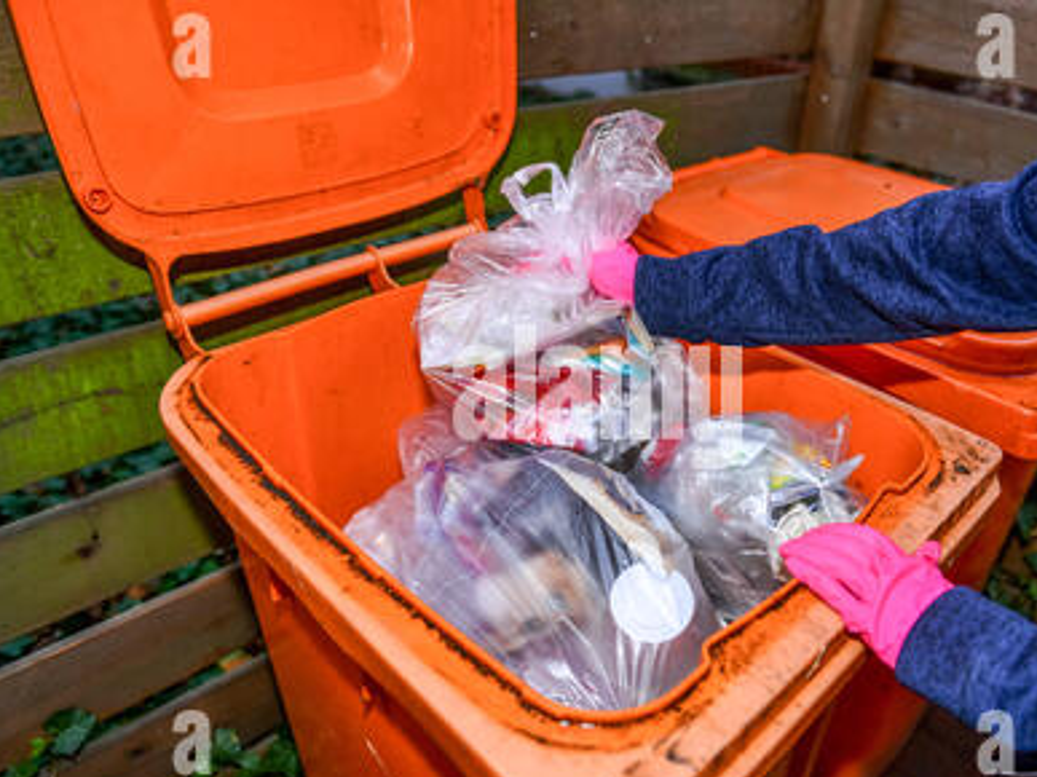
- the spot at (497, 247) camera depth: 1166 mm
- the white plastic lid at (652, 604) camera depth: 867 mm
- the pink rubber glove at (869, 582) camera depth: 807 mm
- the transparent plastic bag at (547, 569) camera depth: 894 mm
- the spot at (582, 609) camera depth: 876 mm
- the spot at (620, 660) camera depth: 849 mm
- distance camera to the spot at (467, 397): 1101 mm
